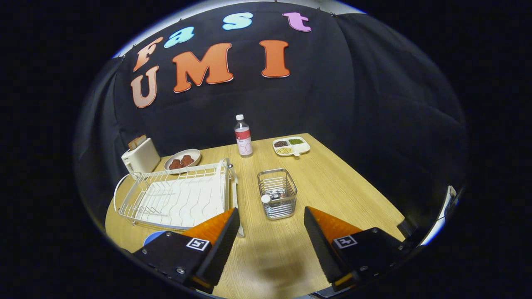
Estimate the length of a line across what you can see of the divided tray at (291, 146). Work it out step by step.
Real size ≈ 15.0 cm
Edges: (274, 149), (308, 144)
Apparent size = √((308 − 274)² + (149 − 144)²) = 34 px
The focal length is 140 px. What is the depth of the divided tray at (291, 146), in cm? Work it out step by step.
Distance from the camera = focal length × real size / apparent size = 140 × 15.0 / 34 = 61.8 cm
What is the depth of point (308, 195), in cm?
33.5
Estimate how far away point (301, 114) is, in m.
0.752
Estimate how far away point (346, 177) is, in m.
0.386
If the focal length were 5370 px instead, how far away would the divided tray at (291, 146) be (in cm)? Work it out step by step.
Distance from the camera = focal length × real size / apparent size = 5370 × 15.0 / 34 = 2369.1 cm
